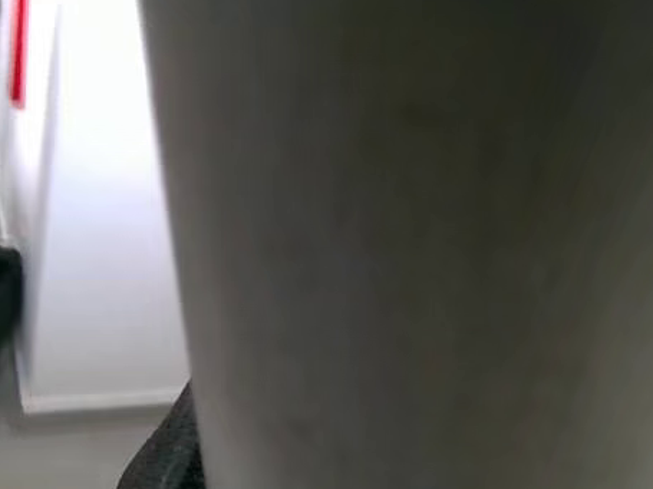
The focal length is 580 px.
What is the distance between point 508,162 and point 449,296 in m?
0.011

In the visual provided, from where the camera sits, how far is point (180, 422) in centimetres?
7.6

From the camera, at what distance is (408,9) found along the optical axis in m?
0.042

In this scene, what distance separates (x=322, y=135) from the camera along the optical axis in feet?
0.153

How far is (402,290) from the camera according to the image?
48 mm

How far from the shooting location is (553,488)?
5.4 centimetres

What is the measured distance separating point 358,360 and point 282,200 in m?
0.015

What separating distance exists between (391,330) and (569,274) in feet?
0.049

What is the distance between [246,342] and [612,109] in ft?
0.121

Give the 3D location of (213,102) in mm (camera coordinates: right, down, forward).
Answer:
(-10, -12, 52)

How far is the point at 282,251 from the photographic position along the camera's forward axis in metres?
0.051

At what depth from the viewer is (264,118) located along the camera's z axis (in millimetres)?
49

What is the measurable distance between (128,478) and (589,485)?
5.1cm

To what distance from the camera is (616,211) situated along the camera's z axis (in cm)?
4.5

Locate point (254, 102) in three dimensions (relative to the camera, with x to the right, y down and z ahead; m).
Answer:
(-0.006, -0.012, 0.049)

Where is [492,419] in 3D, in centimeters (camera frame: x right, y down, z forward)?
(1.4, 1.5, 5.0)

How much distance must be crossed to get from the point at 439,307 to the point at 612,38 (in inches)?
0.90

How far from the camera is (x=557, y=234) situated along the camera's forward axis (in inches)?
1.79
